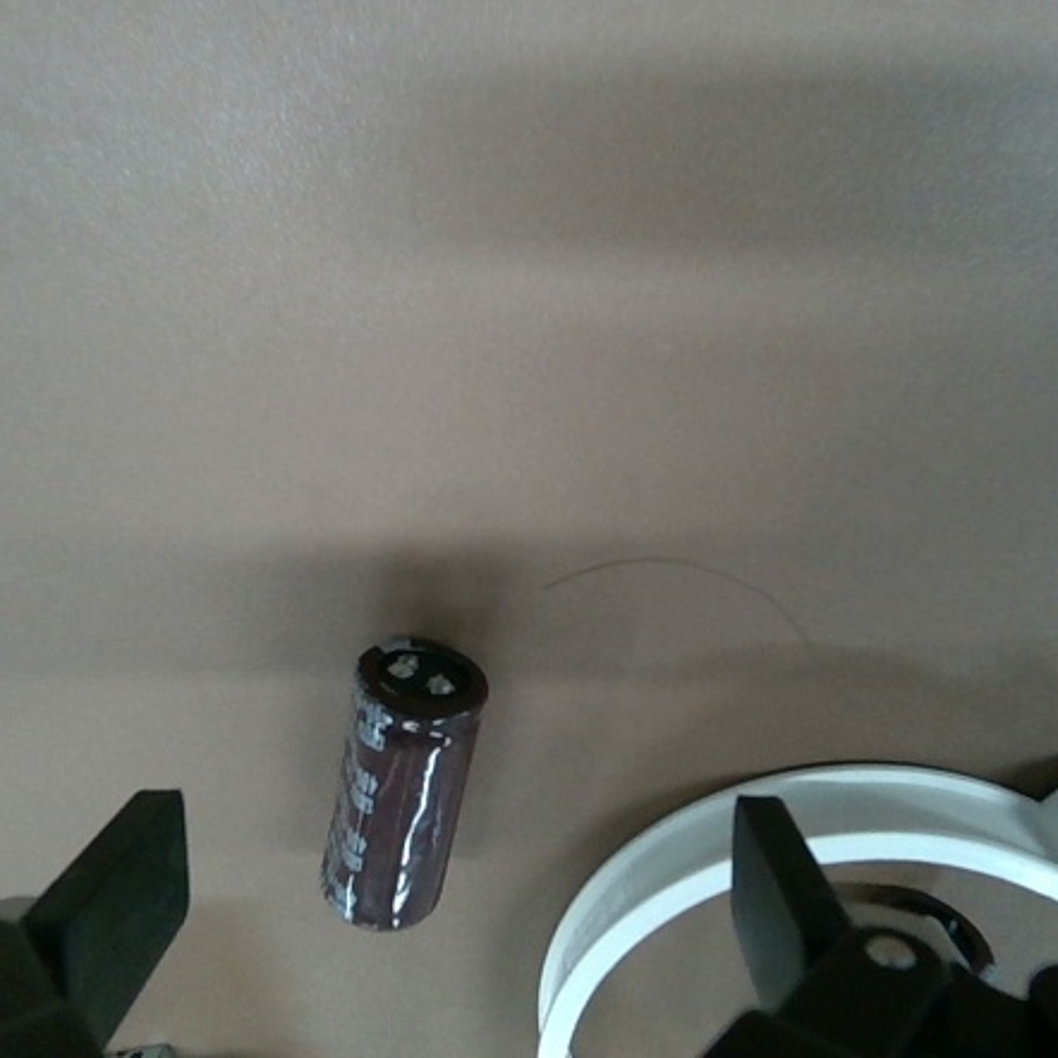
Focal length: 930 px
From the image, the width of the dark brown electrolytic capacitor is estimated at 2.8 cm.
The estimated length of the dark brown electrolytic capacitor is 6.7 cm.
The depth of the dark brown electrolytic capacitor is 19.9 cm.
